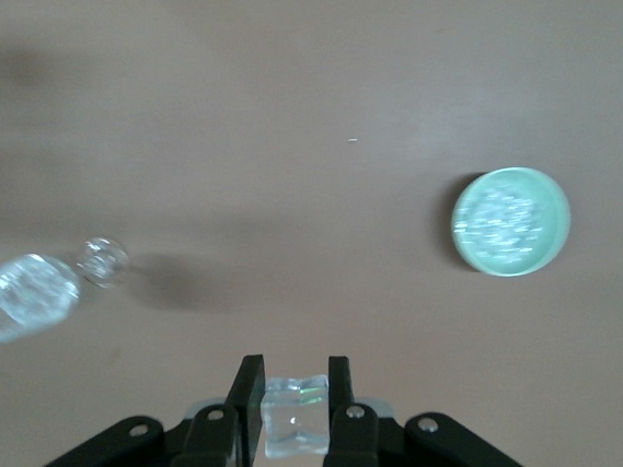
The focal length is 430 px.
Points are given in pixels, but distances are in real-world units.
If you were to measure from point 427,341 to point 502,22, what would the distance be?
1.427 feet

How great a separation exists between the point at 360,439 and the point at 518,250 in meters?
0.507

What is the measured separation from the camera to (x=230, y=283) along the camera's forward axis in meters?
0.593

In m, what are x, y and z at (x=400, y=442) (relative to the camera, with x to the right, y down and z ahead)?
(0.023, 0.055, 0.111)

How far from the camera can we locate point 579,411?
1.966 ft

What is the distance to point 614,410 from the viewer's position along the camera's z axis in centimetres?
59.7

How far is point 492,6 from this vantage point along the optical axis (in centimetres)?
52.2

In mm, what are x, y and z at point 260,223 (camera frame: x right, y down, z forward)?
(-69, -14, 578)

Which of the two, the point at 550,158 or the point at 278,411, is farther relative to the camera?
the point at 550,158

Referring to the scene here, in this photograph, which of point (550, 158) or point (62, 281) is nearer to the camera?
point (62, 281)

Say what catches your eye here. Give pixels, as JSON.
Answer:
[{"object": "clear ice cube", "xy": [293, 413]}]

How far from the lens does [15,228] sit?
594 millimetres

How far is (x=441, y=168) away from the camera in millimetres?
556

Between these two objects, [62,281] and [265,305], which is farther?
[265,305]

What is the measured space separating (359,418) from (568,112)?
57.2 cm

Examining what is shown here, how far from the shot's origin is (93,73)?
1.827 feet

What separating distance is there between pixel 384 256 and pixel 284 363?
21.0cm

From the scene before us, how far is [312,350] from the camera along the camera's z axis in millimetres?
602
